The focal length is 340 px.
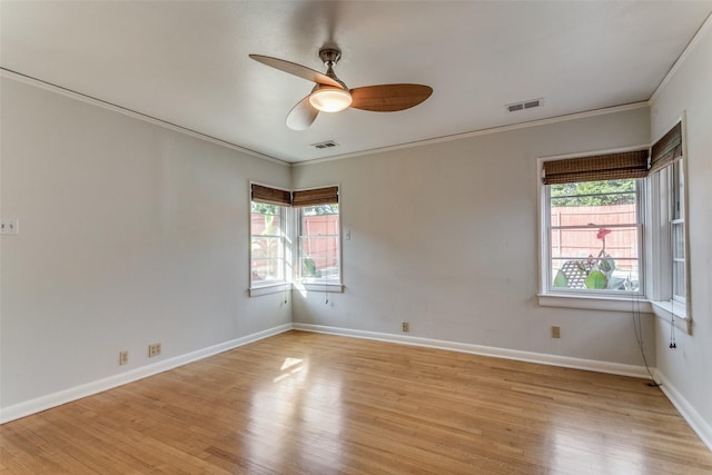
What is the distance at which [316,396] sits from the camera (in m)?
2.85

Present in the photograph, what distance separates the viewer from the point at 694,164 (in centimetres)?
232

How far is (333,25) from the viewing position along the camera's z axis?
2.02 m

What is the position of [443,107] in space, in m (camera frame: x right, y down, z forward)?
(0.83, -1.24, 3.22)

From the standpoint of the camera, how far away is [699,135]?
2234mm

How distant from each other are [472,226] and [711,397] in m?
2.34

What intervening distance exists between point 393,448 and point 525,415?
1092mm

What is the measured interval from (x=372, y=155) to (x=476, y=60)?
2291 millimetres

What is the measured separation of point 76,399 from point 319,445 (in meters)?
2.19

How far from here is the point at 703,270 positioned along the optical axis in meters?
2.22

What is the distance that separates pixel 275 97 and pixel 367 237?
2.26 m

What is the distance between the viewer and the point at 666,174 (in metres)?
2.95

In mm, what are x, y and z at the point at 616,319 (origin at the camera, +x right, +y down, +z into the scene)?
(2508, 792, 3260)

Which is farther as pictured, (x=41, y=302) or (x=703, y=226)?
(x=41, y=302)

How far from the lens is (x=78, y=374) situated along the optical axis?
2.87m

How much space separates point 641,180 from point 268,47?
355 centimetres

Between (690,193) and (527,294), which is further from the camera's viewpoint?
(527,294)

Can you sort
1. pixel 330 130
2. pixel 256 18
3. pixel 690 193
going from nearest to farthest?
pixel 256 18 → pixel 690 193 → pixel 330 130

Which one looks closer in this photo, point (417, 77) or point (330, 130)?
point (417, 77)

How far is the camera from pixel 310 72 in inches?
74.1

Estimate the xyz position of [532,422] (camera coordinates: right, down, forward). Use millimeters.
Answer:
(1252, 1311, 2406)

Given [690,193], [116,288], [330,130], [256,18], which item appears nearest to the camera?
[256,18]

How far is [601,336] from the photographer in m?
3.32
